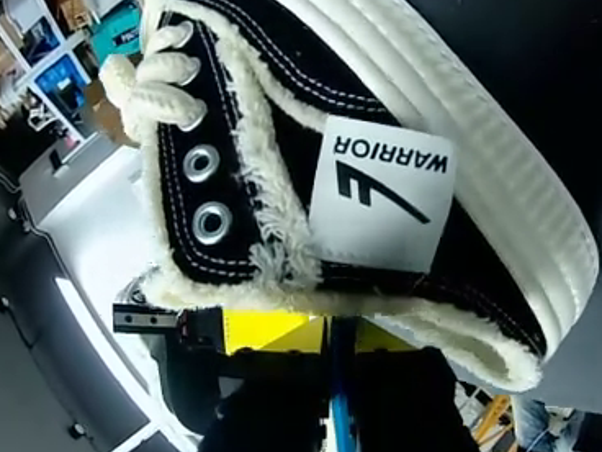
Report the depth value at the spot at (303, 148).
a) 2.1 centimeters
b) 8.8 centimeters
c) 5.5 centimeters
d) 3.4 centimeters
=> b) 8.8 centimeters
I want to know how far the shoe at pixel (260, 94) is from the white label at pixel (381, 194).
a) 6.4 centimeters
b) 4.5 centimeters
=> b) 4.5 centimeters
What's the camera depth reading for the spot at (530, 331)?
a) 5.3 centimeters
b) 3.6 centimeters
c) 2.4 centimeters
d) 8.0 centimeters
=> d) 8.0 centimeters
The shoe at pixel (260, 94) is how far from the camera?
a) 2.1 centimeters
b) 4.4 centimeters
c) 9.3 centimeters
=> c) 9.3 centimeters
